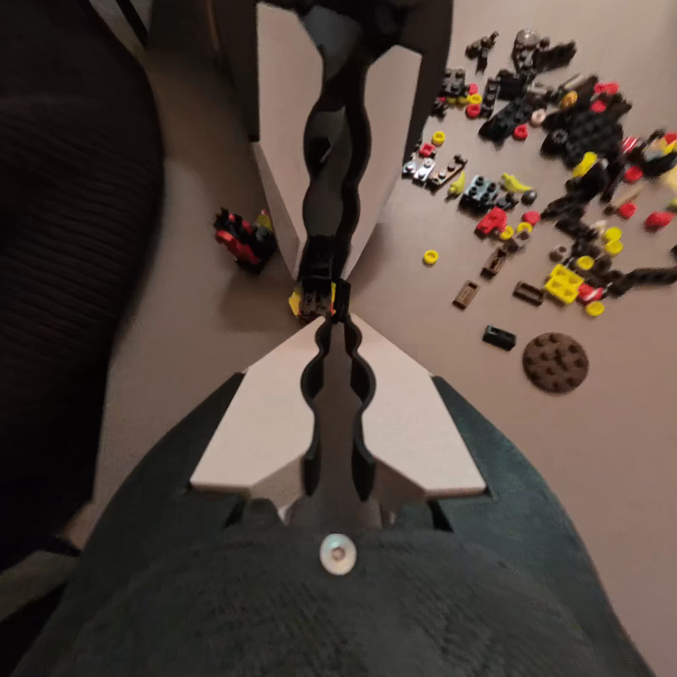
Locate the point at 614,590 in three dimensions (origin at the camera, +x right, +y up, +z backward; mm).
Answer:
(130, -118, -140)

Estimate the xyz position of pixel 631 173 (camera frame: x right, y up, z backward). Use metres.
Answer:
(0.181, 0.101, -0.188)

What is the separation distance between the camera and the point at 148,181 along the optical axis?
0.18m

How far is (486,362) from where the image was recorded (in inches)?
6.60

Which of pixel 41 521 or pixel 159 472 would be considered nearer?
pixel 159 472

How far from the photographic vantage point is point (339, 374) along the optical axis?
0.17 m

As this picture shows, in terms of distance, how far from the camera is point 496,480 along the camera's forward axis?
0.07 metres

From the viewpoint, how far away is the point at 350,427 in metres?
0.16

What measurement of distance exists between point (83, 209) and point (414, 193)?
18.6cm

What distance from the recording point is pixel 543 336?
0.17 meters

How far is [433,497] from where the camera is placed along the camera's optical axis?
62 mm

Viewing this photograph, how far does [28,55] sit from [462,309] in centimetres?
26.2

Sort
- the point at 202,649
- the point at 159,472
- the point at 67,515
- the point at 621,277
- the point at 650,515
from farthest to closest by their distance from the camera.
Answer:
the point at 67,515 → the point at 621,277 → the point at 650,515 → the point at 159,472 → the point at 202,649

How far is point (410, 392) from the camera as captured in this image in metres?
0.09

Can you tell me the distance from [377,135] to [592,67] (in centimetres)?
19.7

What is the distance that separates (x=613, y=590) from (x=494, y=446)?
0.15 m

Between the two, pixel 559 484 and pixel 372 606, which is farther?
pixel 559 484
